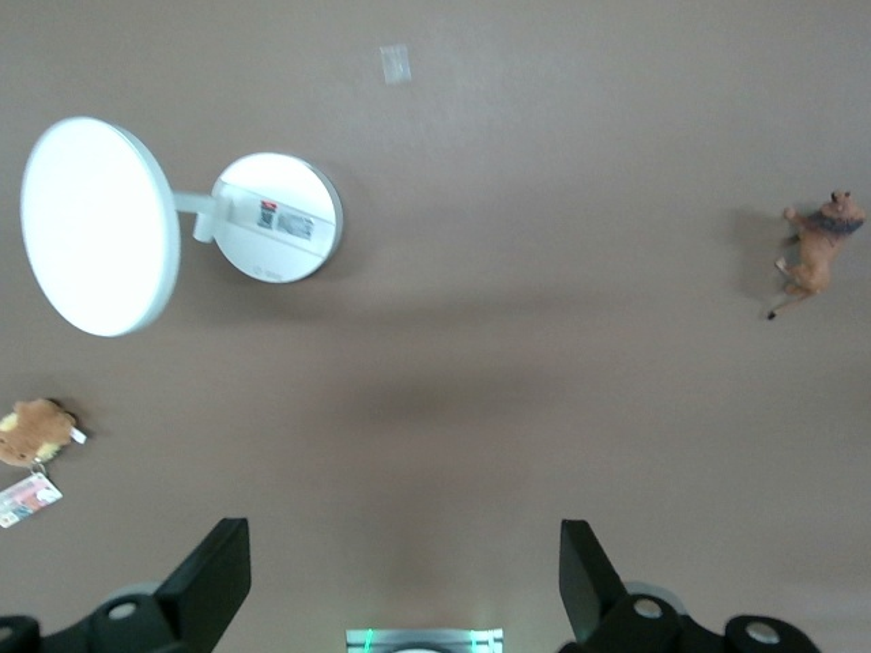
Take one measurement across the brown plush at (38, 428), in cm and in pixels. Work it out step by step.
Actual size ~ 6.9 cm
Opposite edges: (38, 399), (38, 463)
Apparent size = 463 - 399 = 64 px
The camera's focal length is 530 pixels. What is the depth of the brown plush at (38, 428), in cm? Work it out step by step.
Distance = focal length * actual size / apparent size = 530 * 6.9 / 64 = 57.1 cm
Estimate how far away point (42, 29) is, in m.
0.476
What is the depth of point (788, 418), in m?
0.568
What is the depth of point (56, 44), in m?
0.479
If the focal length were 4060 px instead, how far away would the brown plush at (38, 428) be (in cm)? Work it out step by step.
Distance = focal length * actual size / apparent size = 4060 * 6.9 / 64 = 437.7 cm
